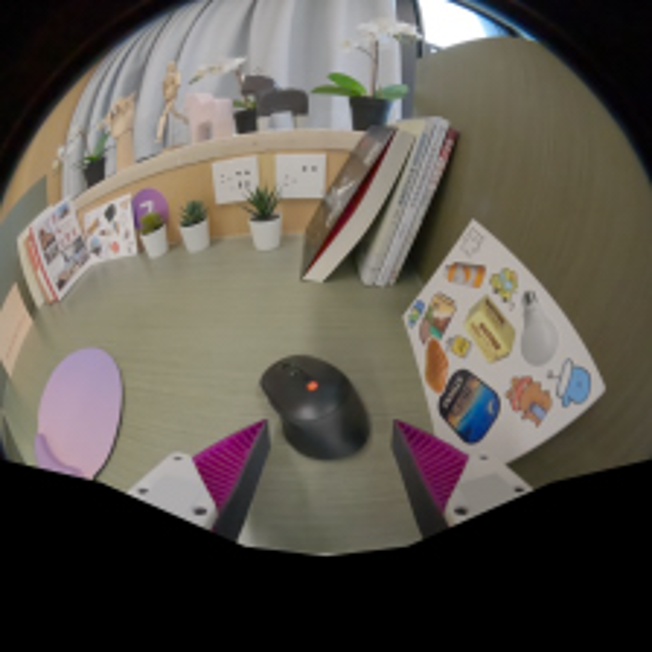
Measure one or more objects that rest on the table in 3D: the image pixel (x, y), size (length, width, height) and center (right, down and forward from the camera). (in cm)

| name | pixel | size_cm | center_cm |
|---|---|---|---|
| black computer mouse | [324, 417] | [9.7, 6.3, 4.0] | [-1.0, 6.7, 20.4] |

